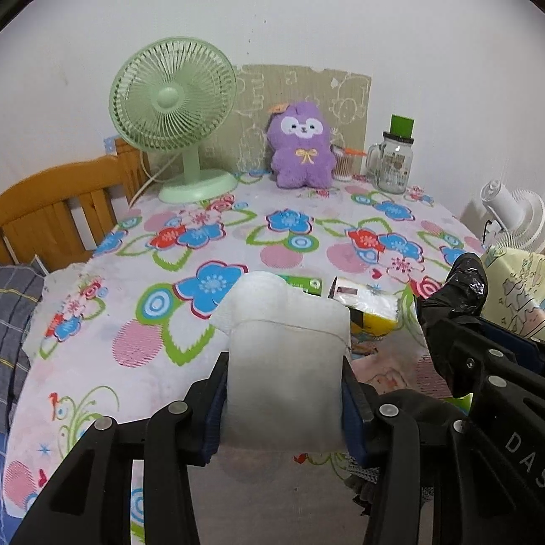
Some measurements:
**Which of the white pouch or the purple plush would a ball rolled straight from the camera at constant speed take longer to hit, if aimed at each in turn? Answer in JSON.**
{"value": "the purple plush"}

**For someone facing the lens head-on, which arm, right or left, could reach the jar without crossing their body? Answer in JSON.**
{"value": "left"}

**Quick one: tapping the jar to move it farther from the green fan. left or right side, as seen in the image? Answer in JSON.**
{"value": "left"}

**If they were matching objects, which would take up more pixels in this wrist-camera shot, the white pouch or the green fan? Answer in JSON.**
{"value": "the white pouch"}

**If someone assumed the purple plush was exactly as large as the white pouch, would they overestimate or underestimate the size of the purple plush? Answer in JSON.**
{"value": "underestimate"}

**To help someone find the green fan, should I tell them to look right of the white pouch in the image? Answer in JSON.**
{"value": "no"}

